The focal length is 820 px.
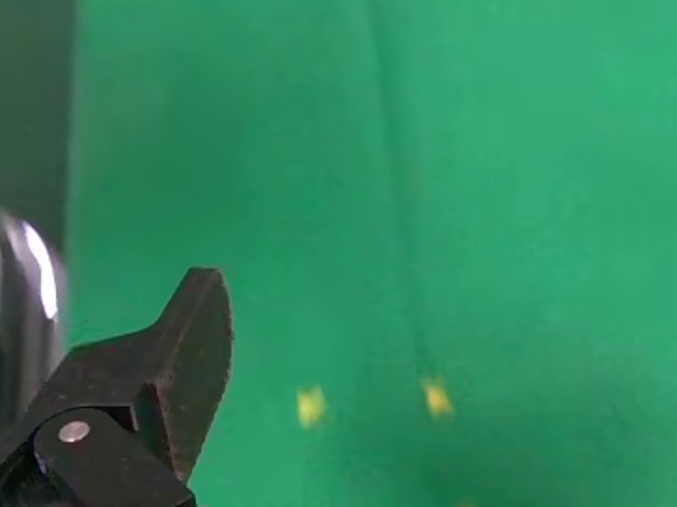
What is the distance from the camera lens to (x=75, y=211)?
0.465 m

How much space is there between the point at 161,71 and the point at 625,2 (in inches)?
10.70

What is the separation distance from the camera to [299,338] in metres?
0.426

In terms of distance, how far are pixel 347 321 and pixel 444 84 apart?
5.69 inches

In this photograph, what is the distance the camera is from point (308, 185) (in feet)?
1.470

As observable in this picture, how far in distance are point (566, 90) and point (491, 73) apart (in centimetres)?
4.3

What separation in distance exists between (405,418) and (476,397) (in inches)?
1.46

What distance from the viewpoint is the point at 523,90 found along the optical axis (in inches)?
17.65

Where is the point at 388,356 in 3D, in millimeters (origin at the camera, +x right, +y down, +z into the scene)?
(27, 53, 417)

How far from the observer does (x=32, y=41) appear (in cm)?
50.1

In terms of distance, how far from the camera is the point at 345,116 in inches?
17.95

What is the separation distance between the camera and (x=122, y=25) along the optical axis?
1.612 ft

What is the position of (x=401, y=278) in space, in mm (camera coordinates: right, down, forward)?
(34, 13, 428)

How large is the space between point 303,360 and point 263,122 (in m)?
0.136

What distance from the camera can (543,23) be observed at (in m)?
0.459

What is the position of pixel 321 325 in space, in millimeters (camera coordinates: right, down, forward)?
(-7, 37, 427)

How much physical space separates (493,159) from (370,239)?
81mm

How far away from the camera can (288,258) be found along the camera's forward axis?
43.8 cm
